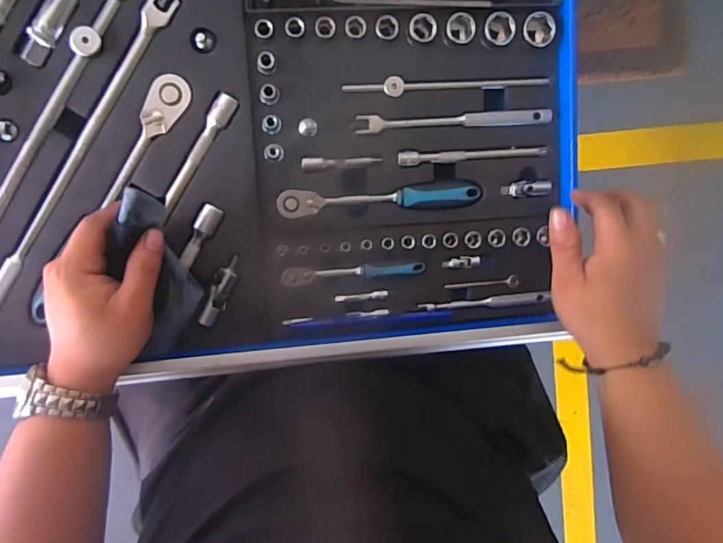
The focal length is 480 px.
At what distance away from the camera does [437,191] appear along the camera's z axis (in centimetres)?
45.1

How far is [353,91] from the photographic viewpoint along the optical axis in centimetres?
43.1

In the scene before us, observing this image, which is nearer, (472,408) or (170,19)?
(170,19)

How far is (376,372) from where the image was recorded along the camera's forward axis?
446 mm

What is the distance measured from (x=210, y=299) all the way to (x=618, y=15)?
52.54 inches

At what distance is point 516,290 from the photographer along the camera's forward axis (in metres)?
0.471

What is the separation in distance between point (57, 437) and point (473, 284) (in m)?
0.370

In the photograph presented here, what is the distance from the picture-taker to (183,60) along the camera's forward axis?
0.407 metres

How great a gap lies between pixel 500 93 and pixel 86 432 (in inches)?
18.09

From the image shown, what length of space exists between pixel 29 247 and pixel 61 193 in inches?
2.17

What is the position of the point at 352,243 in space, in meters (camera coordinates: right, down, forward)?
(-0.009, -0.026, 0.436)

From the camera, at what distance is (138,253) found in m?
0.350

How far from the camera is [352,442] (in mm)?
428

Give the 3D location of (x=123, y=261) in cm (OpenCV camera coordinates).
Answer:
(-17.6, -0.8, 35.0)

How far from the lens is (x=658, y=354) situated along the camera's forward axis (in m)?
0.376

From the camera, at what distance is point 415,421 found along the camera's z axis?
450mm

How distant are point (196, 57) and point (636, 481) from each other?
513 mm

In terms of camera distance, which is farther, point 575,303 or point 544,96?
point 544,96

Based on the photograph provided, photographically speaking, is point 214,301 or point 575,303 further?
point 214,301

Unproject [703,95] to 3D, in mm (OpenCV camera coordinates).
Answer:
(1576, -812, 2233)

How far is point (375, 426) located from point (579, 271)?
22.1cm

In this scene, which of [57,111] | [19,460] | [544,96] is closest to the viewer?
[19,460]

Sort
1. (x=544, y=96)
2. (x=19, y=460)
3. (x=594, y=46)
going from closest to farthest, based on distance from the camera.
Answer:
(x=19, y=460) → (x=544, y=96) → (x=594, y=46)
